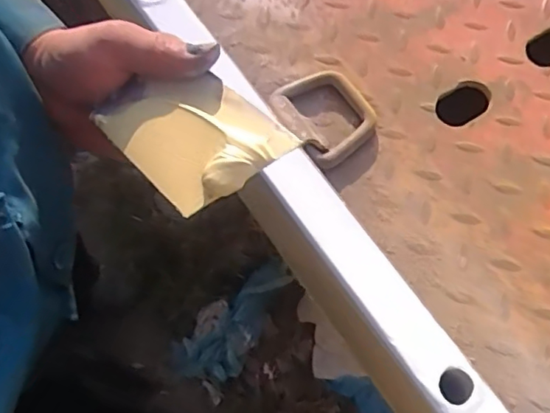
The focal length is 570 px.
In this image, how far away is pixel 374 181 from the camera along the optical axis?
0.48 m

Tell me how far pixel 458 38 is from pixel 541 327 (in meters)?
0.27

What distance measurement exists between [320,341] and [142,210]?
0.56 meters

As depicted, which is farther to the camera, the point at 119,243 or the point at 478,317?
the point at 119,243

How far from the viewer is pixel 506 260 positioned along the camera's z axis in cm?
45.4

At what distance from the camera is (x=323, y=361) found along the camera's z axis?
1.43 m

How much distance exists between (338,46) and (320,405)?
41.98 inches

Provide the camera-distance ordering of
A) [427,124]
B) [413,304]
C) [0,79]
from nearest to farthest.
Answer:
[0,79], [413,304], [427,124]

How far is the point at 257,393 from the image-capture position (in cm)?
140.3

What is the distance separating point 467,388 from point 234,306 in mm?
1115

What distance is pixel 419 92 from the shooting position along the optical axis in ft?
1.69

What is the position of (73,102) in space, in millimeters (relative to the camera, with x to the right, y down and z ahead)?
(-135, -69, 381)

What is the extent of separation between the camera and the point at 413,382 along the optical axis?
37.6 cm

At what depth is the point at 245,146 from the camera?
1.046 feet

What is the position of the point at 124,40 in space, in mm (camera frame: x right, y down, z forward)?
(-93, -102, 352)

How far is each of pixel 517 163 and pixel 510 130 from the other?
3.1 centimetres

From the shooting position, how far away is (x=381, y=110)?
50.4 centimetres

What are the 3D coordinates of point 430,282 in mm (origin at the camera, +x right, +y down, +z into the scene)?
(122, 60, 449)

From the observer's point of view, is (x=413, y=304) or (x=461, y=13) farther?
(x=461, y=13)

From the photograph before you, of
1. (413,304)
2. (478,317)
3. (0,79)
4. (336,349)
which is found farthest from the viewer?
(336,349)

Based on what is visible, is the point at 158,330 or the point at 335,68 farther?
the point at 158,330

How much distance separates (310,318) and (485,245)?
106.5cm

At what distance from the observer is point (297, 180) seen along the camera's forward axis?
16.57 inches
